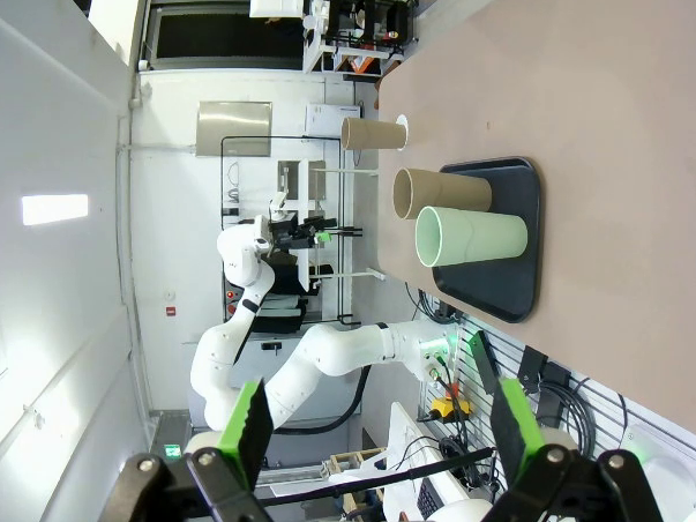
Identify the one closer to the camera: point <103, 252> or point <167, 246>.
point <103, 252>
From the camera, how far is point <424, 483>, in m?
1.13 metres
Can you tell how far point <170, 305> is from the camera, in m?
4.33 metres
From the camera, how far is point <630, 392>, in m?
0.40 metres
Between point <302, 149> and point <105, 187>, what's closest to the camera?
point <105, 187>
